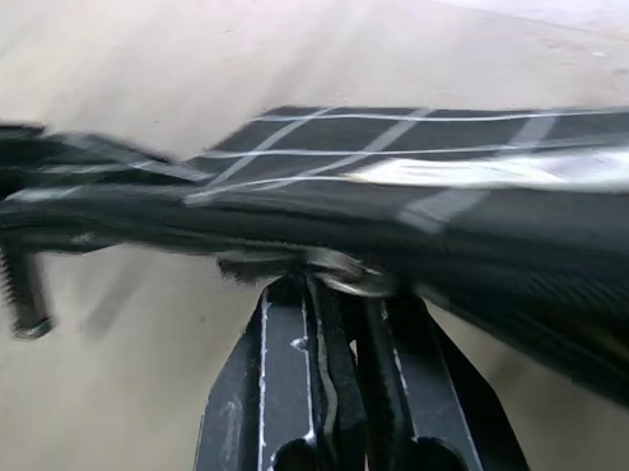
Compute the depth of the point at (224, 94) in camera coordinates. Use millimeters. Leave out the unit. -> 212
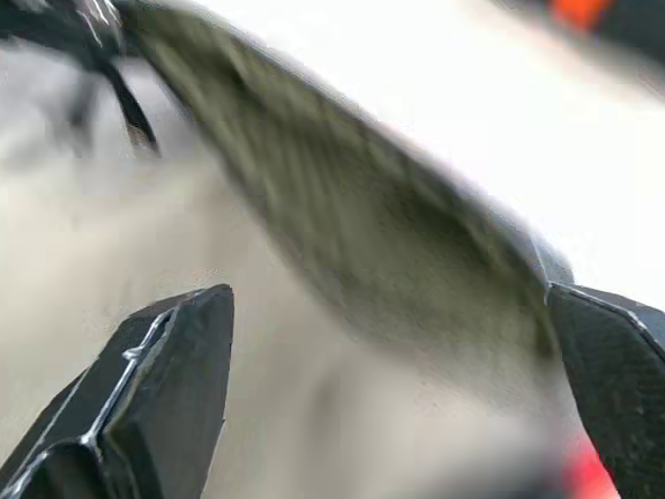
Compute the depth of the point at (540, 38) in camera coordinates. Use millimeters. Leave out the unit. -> 296
